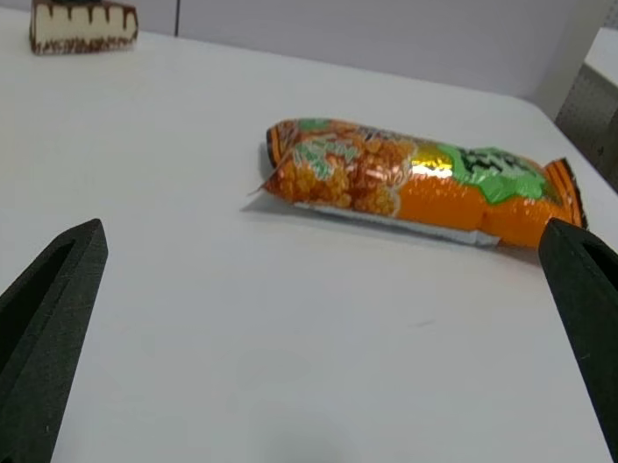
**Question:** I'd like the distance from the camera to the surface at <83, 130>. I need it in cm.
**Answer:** Roughly 40.0 cm.

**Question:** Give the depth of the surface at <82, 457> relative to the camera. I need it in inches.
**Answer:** That's 7.7 in.

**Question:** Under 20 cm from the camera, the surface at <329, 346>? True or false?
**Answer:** False.

